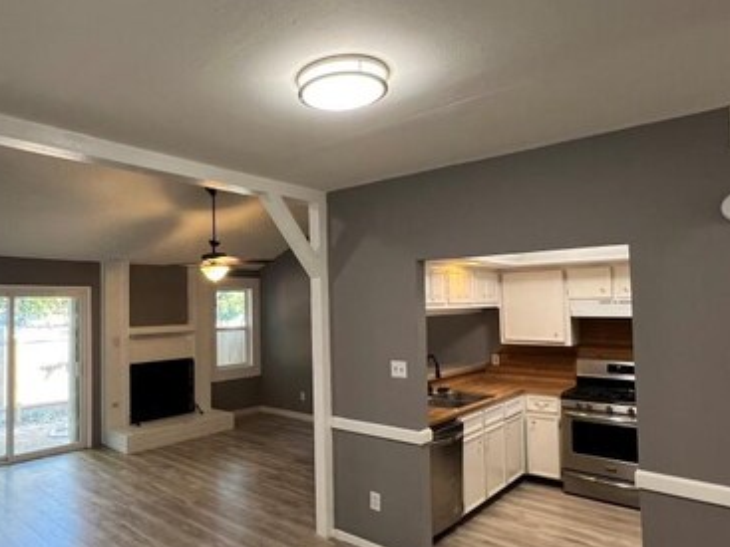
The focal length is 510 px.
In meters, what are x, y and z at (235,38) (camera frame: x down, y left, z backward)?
(-0.73, 0.42, -1.55)

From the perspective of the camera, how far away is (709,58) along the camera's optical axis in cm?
210

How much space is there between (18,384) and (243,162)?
426cm

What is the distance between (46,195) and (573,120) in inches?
161

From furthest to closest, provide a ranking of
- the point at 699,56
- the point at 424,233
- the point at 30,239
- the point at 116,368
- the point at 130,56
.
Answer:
the point at 116,368, the point at 30,239, the point at 424,233, the point at 699,56, the point at 130,56

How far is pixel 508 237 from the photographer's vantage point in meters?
3.13

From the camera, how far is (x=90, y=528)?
354cm

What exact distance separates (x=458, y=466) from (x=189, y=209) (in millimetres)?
3656

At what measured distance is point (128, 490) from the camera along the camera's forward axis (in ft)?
14.4

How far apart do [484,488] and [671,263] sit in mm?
2536

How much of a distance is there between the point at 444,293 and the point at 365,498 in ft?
6.78

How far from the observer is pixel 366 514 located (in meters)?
3.61

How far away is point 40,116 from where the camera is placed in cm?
197

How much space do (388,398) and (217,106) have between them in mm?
2276

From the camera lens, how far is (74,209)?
4502 mm

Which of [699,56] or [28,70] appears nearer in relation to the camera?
[28,70]

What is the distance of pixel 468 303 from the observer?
5239 mm

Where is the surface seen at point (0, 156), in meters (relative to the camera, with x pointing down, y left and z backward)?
(-0.92, 2.84, -3.48)

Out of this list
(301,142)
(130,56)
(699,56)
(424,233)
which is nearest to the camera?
(130,56)

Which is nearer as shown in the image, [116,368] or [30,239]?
[30,239]

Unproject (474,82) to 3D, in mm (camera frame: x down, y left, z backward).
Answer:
(-728, -381, -2099)

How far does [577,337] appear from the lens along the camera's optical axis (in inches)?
216

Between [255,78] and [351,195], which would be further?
[351,195]
